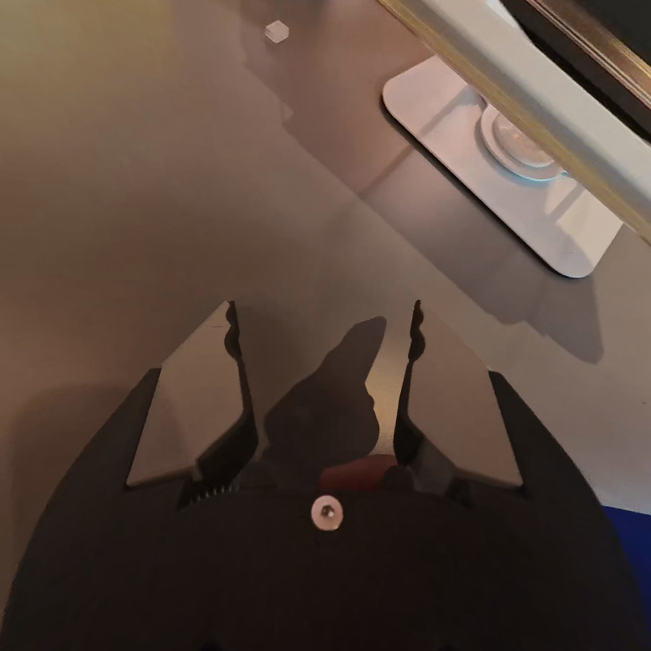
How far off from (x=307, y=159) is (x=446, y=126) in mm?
129

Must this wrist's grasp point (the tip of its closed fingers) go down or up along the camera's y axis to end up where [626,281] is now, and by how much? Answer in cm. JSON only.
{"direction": "up", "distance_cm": 2.3}

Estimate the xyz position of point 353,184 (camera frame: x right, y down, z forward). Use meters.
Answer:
(0.020, -0.102, 0.197)

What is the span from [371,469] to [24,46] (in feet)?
1.085

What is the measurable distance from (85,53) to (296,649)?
0.305 m

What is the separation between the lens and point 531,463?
62 millimetres

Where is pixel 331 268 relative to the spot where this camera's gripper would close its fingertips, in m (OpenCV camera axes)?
(0.005, -0.023, 0.022)

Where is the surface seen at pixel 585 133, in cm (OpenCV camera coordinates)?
(11.1, -8.2, 11.6)

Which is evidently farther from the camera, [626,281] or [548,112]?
[626,281]

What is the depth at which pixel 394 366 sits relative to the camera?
16.5cm

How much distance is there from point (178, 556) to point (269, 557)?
0.015 m

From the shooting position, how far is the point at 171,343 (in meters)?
0.142

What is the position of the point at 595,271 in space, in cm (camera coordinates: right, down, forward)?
(22.2, -4.4, 22.4)

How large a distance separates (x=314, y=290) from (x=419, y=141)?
163mm

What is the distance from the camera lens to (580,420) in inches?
7.15

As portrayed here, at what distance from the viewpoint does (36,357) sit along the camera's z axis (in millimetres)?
128

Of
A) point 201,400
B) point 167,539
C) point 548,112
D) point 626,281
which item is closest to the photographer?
point 167,539

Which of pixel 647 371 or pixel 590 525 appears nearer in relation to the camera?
pixel 590 525

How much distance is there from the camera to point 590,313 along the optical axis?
210mm

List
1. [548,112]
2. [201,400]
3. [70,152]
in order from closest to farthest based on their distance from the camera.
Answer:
[201,400], [548,112], [70,152]

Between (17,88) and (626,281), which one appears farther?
(626,281)

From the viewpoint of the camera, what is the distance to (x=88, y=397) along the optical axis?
128mm

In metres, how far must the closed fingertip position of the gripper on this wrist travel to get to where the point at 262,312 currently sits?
0.037

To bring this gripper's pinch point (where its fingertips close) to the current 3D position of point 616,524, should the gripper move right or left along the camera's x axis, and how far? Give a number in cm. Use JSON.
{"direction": "right", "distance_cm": 16.3}

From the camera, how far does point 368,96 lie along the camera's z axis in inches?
8.87

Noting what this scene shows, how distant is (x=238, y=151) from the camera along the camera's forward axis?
184 mm

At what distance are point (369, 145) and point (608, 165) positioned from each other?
145 mm
